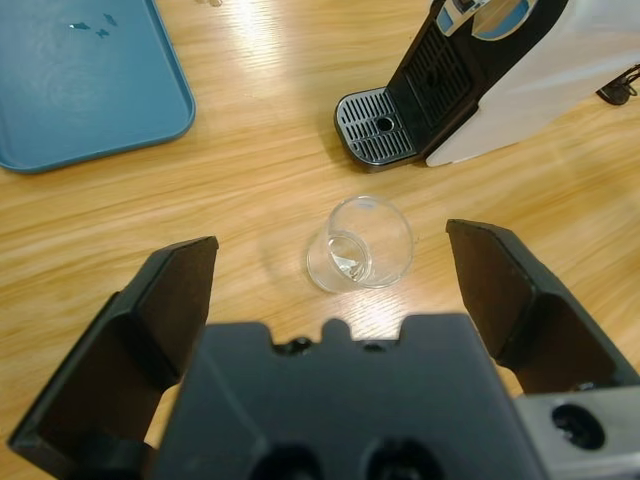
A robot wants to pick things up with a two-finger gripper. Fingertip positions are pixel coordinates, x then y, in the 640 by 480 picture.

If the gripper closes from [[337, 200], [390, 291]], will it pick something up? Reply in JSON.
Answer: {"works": true}

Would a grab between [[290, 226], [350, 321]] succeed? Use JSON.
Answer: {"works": false, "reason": "slips"}

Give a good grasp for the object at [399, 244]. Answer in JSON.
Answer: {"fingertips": [[333, 199], [393, 290]]}

